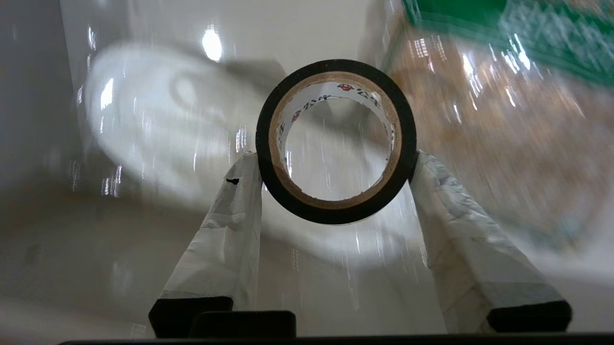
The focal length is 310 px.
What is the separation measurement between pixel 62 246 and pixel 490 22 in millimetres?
332

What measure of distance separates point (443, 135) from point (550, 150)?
6.7cm

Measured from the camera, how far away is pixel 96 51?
269 mm

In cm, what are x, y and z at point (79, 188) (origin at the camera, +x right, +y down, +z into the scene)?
(-20.8, 1.0, 28.3)

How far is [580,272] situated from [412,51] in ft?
0.822

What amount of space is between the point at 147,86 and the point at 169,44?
1.92 inches

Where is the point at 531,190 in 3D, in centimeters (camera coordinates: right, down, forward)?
(15.5, 0.9, 21.5)

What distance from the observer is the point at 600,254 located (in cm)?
26.8

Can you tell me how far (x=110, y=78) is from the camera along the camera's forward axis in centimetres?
24.0

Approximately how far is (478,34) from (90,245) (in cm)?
31.1

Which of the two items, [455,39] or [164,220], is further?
[164,220]

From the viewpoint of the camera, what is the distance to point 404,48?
0.207m

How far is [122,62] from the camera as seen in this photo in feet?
0.788

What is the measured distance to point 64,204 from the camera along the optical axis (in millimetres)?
268

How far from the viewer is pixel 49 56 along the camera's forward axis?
254 millimetres

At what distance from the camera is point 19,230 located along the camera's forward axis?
0.232 m

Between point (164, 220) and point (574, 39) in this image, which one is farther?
point (164, 220)

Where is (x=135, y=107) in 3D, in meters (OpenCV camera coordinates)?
(-0.134, -0.055, 0.243)

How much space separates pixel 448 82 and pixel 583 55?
0.248ft

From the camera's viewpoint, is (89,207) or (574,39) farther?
(89,207)

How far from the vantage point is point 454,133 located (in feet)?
0.678
